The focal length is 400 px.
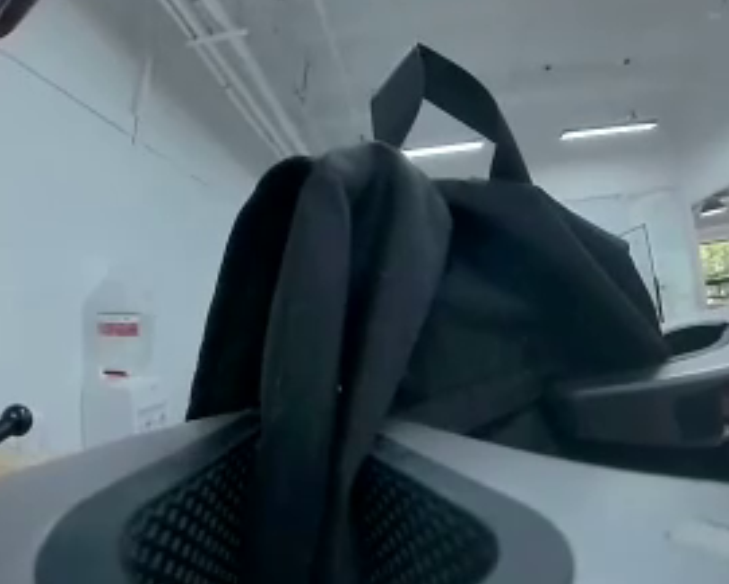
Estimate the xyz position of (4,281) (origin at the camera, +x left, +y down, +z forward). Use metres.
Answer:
(1.261, 0.011, 1.100)

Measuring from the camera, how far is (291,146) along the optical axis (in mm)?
3512

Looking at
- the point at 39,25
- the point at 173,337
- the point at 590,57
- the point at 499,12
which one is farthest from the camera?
the point at 590,57

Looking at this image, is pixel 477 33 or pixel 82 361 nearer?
pixel 82 361

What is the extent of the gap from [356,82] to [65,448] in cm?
408.7

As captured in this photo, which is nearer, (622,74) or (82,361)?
(82,361)

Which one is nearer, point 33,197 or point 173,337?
point 33,197

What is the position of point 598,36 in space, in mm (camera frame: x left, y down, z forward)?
(-2510, -2468, 3465)

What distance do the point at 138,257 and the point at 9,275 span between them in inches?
33.05

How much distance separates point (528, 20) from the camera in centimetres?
320.4

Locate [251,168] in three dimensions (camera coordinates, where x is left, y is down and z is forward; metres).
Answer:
(1.101, -1.217, 3.751)

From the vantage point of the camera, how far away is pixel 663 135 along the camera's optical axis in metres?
5.245

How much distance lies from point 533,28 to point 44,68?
4021 millimetres

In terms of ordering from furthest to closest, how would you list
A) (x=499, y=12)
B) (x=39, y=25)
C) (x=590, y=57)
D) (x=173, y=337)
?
1. (x=590, y=57)
2. (x=499, y=12)
3. (x=173, y=337)
4. (x=39, y=25)

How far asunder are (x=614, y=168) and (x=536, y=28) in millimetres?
2772

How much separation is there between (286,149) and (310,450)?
3752mm

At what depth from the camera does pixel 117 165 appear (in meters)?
1.740

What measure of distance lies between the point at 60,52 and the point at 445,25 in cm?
319.1

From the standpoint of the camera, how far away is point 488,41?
3.496 meters

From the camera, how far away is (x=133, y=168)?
1872 millimetres

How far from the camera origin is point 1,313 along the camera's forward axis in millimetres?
1091

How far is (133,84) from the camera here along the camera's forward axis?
1.819 metres

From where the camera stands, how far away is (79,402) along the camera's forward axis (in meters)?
1.491
